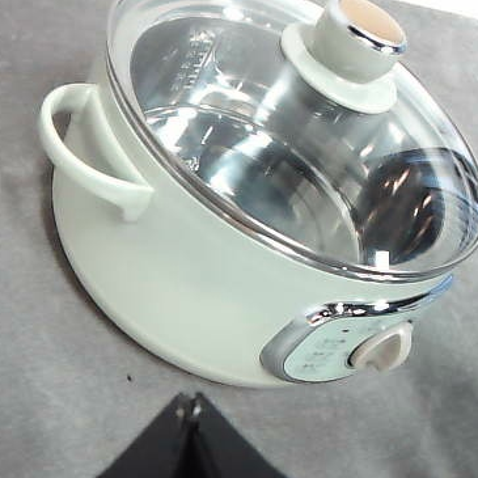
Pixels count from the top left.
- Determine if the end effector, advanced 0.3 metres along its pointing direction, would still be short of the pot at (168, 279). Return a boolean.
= false
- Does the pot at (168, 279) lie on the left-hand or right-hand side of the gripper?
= left
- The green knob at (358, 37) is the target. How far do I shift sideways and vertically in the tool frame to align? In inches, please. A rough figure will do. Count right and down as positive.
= (3, -3)
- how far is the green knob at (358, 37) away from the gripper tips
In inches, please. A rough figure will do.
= 9
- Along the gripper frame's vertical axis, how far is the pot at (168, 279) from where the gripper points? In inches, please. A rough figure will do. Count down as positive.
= 1
